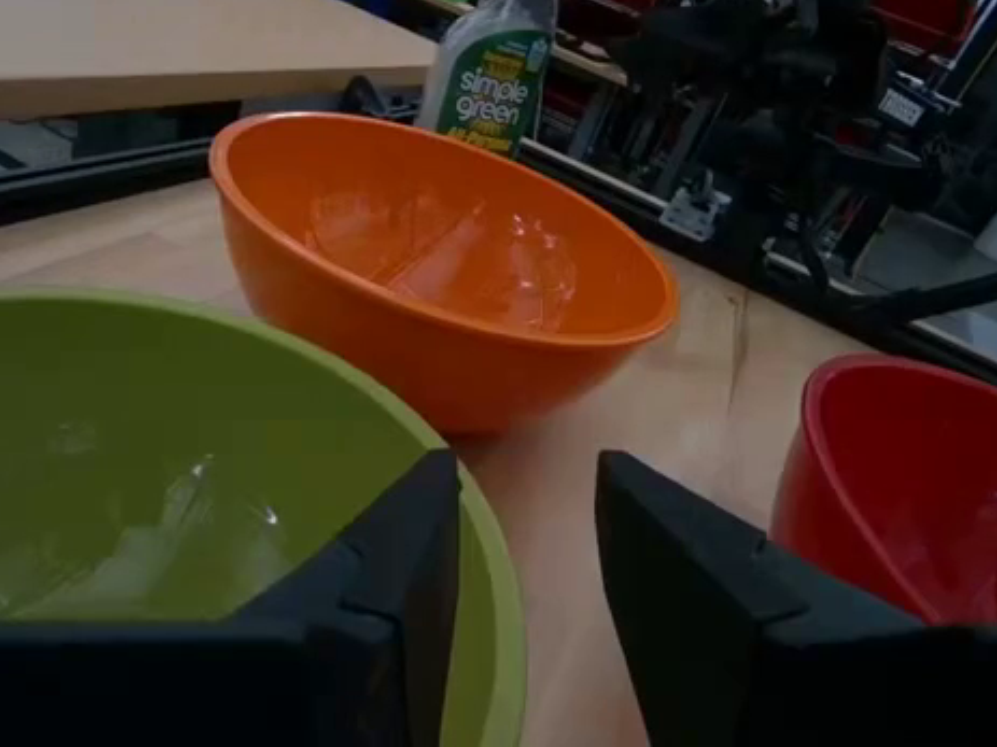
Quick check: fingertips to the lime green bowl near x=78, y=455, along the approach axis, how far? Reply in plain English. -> Counting only the direction the gripper points, the lime green bowl near x=78, y=455 is ahead of the jaw tips by 9.2 cm.
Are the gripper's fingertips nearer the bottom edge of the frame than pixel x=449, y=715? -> No.
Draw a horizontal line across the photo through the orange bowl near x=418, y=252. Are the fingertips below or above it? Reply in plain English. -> The fingertips appear below the orange bowl near x=418, y=252 in the photo.
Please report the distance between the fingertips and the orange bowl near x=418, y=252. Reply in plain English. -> The distance separating the orange bowl near x=418, y=252 from the fingertips is 32.3 cm.
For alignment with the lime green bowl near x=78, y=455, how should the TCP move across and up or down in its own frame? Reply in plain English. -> To line the gripper up with the lime green bowl near x=78, y=455 in its own frame, it should move 13.2 cm left and 4.2 cm down.
